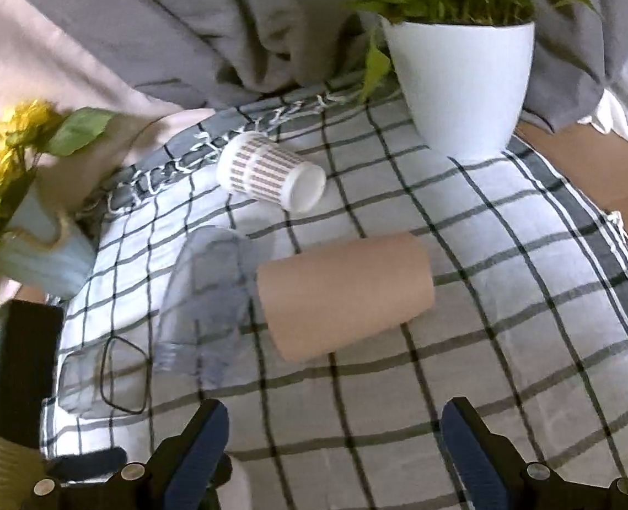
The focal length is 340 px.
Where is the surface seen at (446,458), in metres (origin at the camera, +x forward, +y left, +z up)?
(0.172, -0.083, -0.125)

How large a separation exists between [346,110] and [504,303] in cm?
31.0

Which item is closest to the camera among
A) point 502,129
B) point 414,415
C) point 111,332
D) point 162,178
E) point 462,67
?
point 414,415

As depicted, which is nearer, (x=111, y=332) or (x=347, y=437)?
(x=347, y=437)

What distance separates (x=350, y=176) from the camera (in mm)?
342

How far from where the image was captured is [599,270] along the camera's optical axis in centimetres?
20.5

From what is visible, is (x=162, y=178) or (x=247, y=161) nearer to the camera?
(x=247, y=161)

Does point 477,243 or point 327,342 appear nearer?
point 327,342

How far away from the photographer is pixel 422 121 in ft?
1.036

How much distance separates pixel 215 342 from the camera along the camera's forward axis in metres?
0.228

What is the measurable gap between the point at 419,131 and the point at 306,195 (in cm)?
14.8

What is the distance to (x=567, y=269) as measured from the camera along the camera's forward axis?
21.6cm

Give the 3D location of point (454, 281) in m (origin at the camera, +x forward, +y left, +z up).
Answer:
(0.242, -0.106, -0.018)

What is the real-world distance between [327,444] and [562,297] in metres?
0.205

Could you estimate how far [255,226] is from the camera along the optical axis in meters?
0.343

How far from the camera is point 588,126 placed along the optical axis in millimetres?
305

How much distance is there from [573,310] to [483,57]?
0.206 metres

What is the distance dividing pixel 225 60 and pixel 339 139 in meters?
0.181

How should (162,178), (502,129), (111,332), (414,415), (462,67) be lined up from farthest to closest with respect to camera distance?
(162,178), (111,332), (502,129), (462,67), (414,415)

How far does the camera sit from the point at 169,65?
353mm

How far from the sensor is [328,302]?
0.197 meters

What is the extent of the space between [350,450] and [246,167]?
0.258 metres

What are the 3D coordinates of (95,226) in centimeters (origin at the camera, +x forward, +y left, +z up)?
(44.7, 33.6, 5.8)
